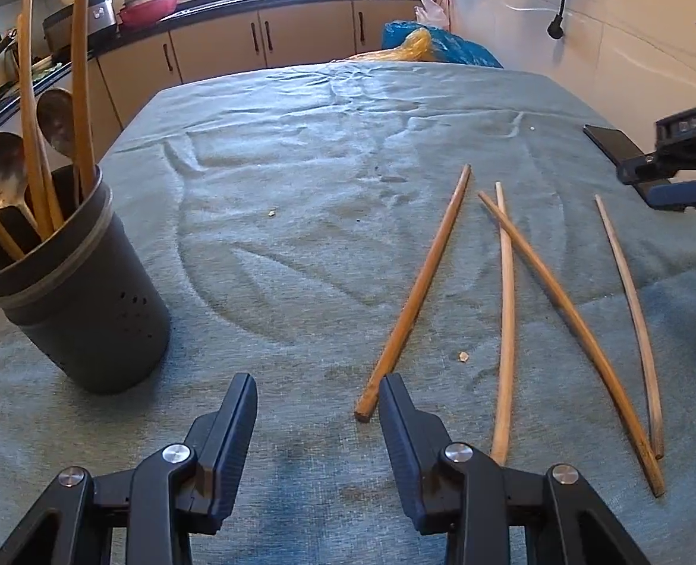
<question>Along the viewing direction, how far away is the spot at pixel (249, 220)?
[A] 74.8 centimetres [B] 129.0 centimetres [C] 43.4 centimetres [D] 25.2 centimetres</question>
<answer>D</answer>
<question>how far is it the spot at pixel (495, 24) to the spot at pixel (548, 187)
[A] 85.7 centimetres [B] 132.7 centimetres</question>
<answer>A</answer>
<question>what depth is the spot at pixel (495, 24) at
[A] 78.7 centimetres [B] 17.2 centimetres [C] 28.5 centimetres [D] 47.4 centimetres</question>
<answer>A</answer>
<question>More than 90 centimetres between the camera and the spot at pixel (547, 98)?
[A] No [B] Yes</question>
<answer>A</answer>
